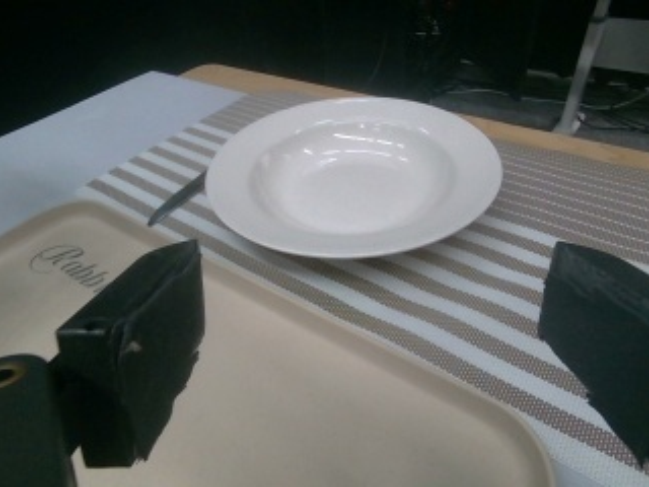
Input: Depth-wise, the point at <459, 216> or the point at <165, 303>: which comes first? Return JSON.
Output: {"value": "point at <165, 303>"}
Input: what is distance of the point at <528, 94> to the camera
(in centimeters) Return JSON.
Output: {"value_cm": 187.4}
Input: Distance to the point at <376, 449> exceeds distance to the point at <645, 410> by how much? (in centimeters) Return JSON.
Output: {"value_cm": 13.4}
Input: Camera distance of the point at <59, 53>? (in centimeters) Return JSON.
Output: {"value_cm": 71.8}
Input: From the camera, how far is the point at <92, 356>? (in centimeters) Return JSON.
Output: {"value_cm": 6.0}
